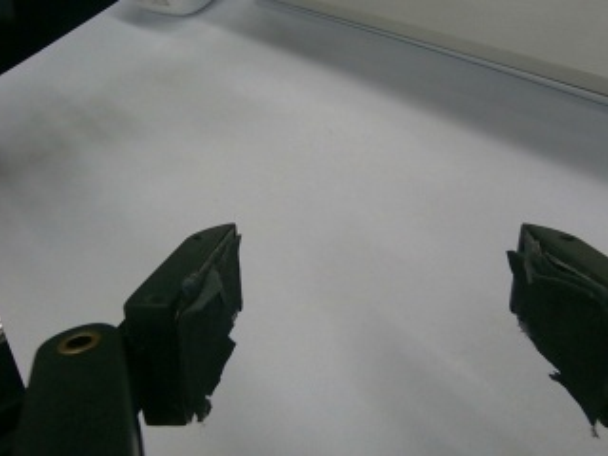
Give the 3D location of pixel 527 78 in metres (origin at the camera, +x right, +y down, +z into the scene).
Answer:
(0.125, -0.083, 0.219)

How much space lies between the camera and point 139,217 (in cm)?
25.9

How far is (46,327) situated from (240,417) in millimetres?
129

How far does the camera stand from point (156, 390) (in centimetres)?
6.8

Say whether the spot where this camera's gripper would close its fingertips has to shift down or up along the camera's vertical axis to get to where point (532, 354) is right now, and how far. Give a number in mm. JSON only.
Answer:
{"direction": "down", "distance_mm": 42}

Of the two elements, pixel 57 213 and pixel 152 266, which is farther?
pixel 57 213

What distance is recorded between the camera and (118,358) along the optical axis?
6.2 centimetres

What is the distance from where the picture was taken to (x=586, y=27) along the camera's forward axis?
20.8 cm

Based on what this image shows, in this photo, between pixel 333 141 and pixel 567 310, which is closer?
pixel 567 310

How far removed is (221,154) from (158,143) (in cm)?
5.6

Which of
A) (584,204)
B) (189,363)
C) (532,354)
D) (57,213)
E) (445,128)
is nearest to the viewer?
(189,363)

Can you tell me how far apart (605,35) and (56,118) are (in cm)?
39.2

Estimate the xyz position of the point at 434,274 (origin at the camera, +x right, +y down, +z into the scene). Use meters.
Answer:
(0.058, 0.021, 0.179)

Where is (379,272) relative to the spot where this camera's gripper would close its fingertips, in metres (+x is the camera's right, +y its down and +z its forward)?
(0.016, 0.014, 0.077)

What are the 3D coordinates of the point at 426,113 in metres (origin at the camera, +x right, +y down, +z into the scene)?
(0.071, -0.067, 0.233)

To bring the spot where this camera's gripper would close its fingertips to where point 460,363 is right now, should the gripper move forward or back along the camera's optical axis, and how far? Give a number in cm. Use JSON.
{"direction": "forward", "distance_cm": 4.5}

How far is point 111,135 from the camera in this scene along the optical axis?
0.318 m

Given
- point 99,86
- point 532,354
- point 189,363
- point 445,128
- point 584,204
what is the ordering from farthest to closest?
point 99,86 > point 445,128 > point 584,204 > point 532,354 > point 189,363

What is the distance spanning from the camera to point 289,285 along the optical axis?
20.0 cm

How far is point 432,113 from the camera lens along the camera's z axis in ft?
0.762

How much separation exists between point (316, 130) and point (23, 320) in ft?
0.646

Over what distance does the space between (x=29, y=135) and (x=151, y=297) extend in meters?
0.361

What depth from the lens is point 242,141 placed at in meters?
0.270

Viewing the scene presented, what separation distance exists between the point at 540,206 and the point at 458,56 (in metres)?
0.116

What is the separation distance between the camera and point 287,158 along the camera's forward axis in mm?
248

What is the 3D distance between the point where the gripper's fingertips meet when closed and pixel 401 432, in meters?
0.081

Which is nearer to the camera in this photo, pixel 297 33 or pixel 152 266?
pixel 152 266
